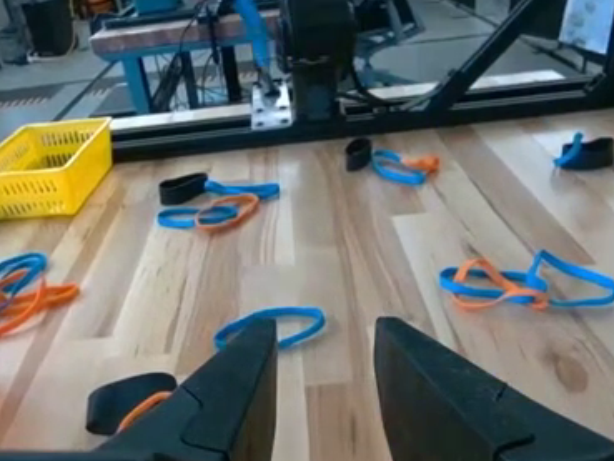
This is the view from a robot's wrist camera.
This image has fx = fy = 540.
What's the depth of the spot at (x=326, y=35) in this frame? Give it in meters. ~0.592 m
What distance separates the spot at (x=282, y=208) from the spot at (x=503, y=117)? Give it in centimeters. ~32.0 cm
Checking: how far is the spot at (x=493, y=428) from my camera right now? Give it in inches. ~2.5 in
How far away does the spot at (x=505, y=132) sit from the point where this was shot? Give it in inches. ~24.9 in
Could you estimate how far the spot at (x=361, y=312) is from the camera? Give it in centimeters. ~37.6 cm
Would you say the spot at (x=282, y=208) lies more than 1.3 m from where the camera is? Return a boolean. false
